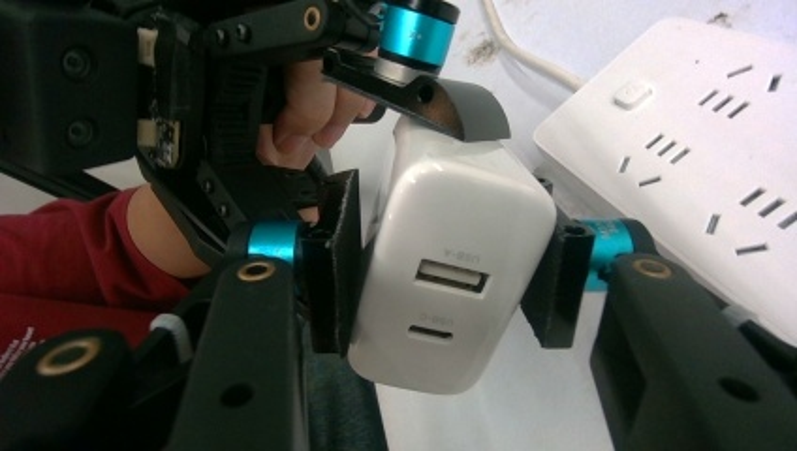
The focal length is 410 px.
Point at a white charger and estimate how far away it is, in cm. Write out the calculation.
Position in the image: (468, 215)
Opposite edges: (372, 246), (529, 279)
Size in pixels = √((529 - 372)² + (279 - 246)²) = 160 px
Actual size ≈ 3.3 cm
Depth = focal length · actual size / size in pixels = 410 · 3.3 / 160 = 8.5 cm
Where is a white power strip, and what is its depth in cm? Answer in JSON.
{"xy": [671, 134], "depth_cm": 16.2}
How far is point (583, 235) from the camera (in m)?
0.082
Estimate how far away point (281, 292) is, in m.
0.069
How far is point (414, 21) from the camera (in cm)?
9.2
